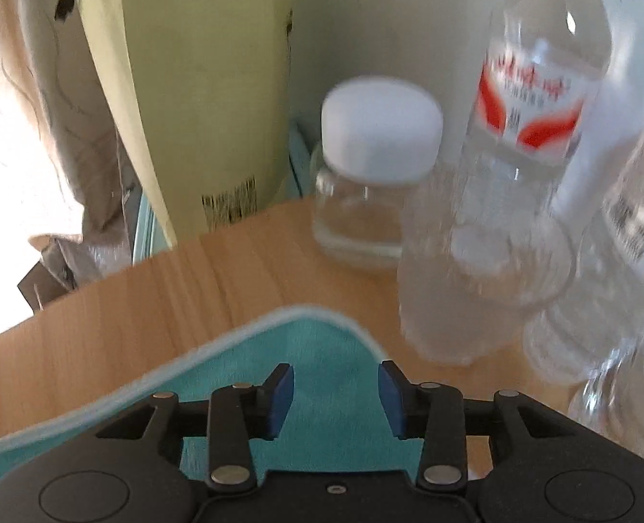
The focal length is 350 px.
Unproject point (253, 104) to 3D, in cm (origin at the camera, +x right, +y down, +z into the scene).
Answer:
(-5.4, -12.4, 26.3)

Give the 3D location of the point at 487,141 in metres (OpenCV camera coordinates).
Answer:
(0.078, -0.059, 0.153)

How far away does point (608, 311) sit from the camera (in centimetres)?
12.8

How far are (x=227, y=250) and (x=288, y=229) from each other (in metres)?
0.04

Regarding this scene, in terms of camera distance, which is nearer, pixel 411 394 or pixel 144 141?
pixel 411 394

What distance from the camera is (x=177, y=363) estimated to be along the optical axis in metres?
0.20

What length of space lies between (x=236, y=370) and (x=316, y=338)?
4.9 centimetres

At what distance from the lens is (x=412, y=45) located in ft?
0.85

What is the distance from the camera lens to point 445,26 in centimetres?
21.9

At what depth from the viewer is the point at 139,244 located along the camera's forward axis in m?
0.40

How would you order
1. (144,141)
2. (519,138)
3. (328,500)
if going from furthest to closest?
(144,141) > (519,138) > (328,500)

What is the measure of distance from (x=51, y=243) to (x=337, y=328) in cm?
75.8

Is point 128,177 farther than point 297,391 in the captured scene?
Yes

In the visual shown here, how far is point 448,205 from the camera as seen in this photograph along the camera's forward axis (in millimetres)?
161

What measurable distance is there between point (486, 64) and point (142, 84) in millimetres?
200

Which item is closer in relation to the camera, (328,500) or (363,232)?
(328,500)

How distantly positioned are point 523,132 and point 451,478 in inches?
5.86

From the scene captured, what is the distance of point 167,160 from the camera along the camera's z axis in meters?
0.24

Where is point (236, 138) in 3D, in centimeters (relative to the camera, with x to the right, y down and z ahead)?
(-6.6, -9.5, 26.5)

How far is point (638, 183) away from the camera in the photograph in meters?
0.09

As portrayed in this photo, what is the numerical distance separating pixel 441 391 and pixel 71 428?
22.2 centimetres

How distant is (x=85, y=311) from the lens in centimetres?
22.4

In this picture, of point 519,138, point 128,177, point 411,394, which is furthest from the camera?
point 128,177
